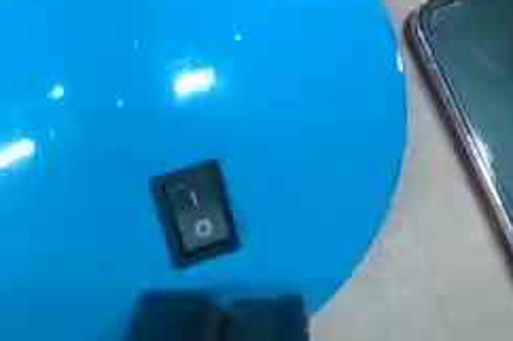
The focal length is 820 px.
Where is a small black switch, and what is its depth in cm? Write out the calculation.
Pixel: (189, 195)
Opposite edges: (184, 170), (207, 256)
Size in the image = sqrt((207 - 184)**2 + (256 - 170)**2) = 89 px
True size ~ 2.0 cm
Distance = focal length * true size / size in the image = 820 * 2.0 / 89 = 18.4 cm
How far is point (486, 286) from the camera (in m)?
0.21
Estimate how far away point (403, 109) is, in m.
0.21
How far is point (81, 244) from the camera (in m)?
0.19
